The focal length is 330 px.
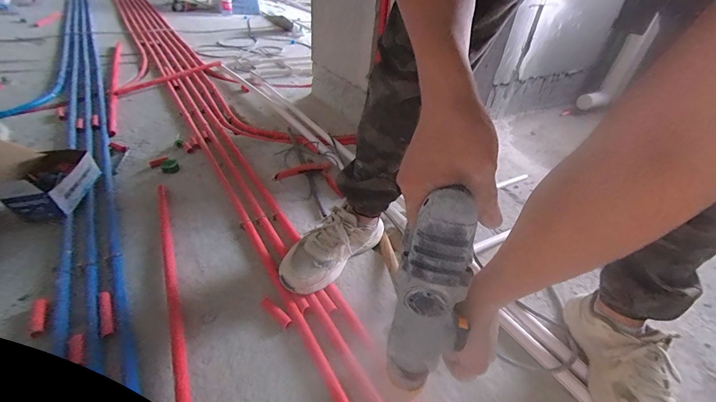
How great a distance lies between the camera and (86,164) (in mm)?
842

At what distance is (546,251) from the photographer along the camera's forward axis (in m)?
0.31

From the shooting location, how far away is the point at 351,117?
1348 mm

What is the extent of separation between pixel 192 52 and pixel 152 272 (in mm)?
1770

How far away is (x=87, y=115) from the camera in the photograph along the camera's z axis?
1198 mm

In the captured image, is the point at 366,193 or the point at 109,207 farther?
the point at 109,207

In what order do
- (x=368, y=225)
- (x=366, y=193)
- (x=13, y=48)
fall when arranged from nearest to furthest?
(x=366, y=193), (x=368, y=225), (x=13, y=48)

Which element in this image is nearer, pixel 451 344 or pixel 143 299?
pixel 451 344

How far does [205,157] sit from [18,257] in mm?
493

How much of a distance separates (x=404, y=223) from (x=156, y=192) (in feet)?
2.22

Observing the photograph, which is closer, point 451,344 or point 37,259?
point 451,344

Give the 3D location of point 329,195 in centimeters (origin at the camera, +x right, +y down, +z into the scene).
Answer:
(-8.0, -1.6, 93.1)

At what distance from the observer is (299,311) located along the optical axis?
23.98 inches

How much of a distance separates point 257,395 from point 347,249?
29.3cm

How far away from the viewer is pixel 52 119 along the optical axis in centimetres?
118.7

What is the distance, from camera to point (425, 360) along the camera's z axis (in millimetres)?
360

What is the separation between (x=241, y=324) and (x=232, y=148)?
0.67 meters

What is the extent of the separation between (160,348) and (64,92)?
1.47 metres

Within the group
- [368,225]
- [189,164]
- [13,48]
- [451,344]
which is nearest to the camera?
[451,344]

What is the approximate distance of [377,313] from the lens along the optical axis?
640 mm

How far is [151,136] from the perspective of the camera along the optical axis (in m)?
1.14

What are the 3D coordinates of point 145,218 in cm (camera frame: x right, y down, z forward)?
(-52.1, 4.3, 80.4)

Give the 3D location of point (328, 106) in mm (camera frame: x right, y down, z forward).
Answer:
(-124, -398, 1377)
